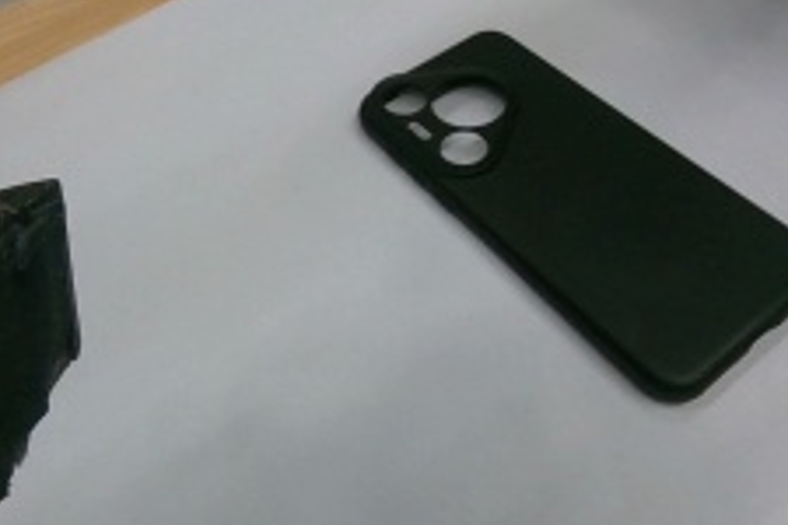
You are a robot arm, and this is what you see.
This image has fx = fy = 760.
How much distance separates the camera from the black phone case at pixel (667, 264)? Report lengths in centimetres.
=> 24.3
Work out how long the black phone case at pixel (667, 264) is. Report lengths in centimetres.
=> 15.6
